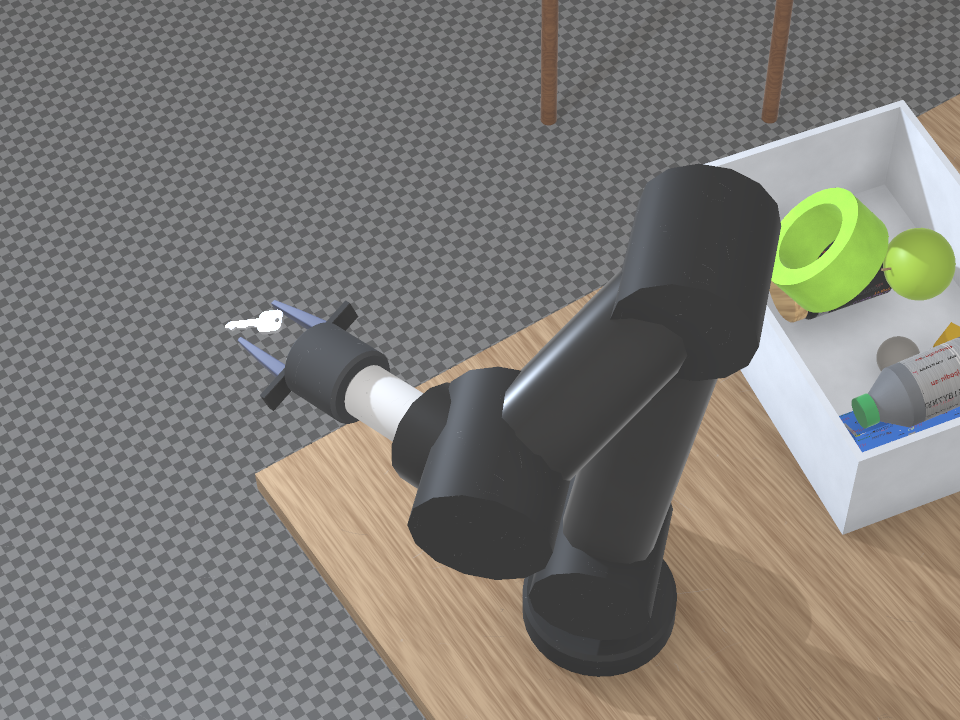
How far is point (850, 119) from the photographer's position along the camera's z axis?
2.113m

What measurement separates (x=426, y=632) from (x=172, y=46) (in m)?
2.052

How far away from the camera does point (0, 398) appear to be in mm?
3239

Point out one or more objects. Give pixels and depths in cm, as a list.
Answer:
- bottle [913,389]: 190.6 cm

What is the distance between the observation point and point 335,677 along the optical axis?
2928 millimetres

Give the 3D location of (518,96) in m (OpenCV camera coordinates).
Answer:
(0.067, -0.459, 3.621)

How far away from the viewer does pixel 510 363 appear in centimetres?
208.2

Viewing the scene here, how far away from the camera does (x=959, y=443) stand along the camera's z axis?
1.905 m

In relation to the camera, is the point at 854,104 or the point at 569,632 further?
the point at 854,104

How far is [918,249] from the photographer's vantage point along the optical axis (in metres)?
2.013

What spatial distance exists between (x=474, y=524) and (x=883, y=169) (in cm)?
89.8

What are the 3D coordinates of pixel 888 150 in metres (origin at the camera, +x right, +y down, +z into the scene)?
(0.427, -0.219, 2.172)

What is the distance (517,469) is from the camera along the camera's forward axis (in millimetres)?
1464

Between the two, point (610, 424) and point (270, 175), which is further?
point (270, 175)

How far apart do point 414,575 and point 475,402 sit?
0.467 metres

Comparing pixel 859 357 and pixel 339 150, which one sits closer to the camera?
pixel 859 357

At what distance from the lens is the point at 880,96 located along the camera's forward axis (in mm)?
3605

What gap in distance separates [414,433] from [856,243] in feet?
2.005
